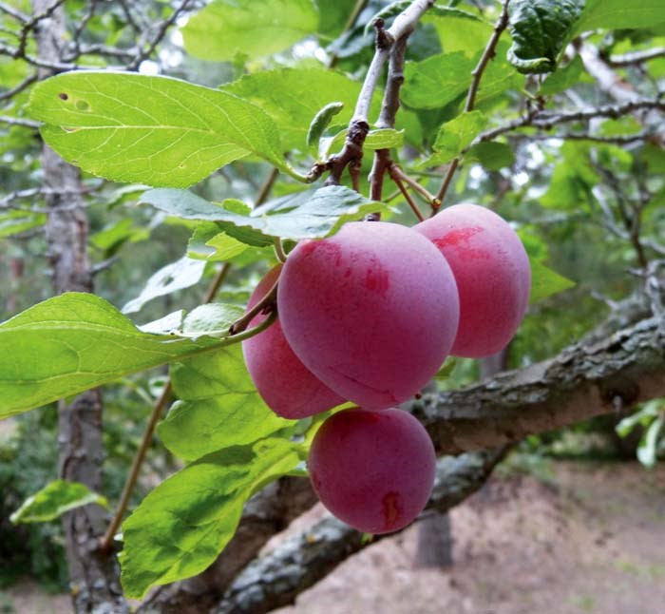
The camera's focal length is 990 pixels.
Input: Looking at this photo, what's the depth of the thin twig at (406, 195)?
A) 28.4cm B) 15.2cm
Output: A)
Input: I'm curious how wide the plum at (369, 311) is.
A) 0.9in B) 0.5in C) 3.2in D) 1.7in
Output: D)
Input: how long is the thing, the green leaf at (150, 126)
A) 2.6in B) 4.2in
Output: A)
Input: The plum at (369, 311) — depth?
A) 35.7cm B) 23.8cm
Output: B)
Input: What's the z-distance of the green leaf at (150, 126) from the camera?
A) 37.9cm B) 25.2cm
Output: B)
